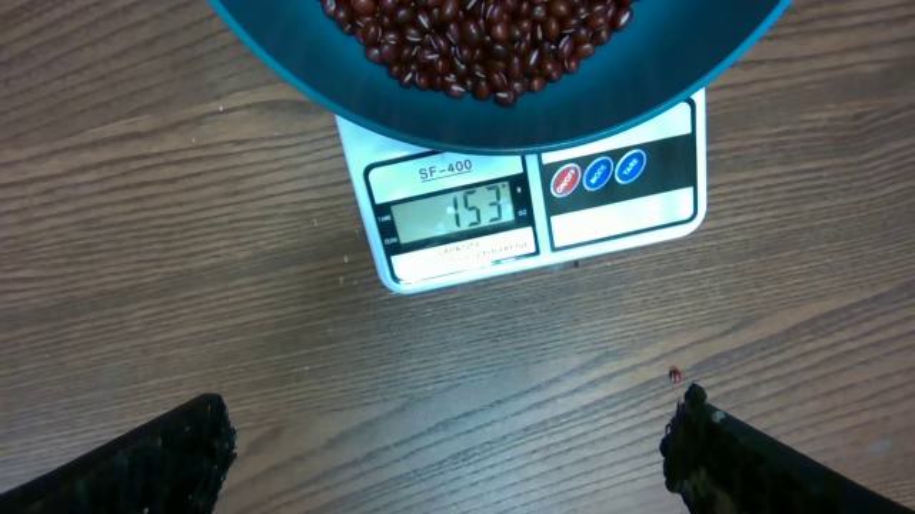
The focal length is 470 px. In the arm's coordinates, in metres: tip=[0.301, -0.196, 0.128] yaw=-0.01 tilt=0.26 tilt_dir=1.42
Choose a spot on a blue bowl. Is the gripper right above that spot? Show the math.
Blue bowl: at (684, 40)
Spot straight below the gripper: (448, 278)
Gap right in the picture ≈ 0.068 m
Gap up in the picture ≈ 0.089 m
Picture right, in the arm's axes = (cos(yaw), sin(yaw)) = (cos(-0.01), sin(-0.01)) = (1.000, -0.010)
Picture up, in the arm's axes = (-sin(yaw), cos(yaw)) = (0.010, 1.000)
Move = gap right · picture right + gap up · picture up = 0.068 · (1.000, -0.010) + 0.089 · (0.010, 1.000) = (0.069, 0.088) m
Target = tip + move = (0.301, -0.196) + (0.069, 0.088) = (0.370, -0.108) m
Length of the move = √(0.069² + 0.088²) = 0.112 m
Lined up (within 0.02 m)? 0.112 ≥ 0.02, so no
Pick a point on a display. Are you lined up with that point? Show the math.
Display: at (475, 207)
Spot straight below the gripper: (448, 278)
Gap right in the picture ≈ 0.012 m
Gap up in the picture ≈ 0.033 m
Picture right, in the arm's axes = (cos(yaw), sin(yaw)) = (cos(-0.01), sin(-0.01)) = (1.000, -0.010)
Picture up, in the arm's axes = (-sin(yaw), cos(yaw)) = (0.010, 1.000)
Move = gap right · picture right + gap up · picture up = 0.012 · (1.000, -0.010) + 0.033 · (0.010, 1.000) = (0.012, 0.033) m
Target = tip + move = (0.301, -0.196) + (0.012, 0.033) = (0.313, -0.163) m
Length of the move = √(0.012² + 0.033²) = 0.035 m
Lined up (within 0.02 m)? 0.035 ≥ 0.02, so no
